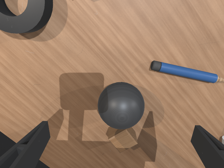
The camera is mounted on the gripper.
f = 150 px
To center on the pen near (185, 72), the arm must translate right.
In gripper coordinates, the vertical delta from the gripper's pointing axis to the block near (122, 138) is 5.3 cm down.
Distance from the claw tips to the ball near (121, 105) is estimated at 3.3 cm.
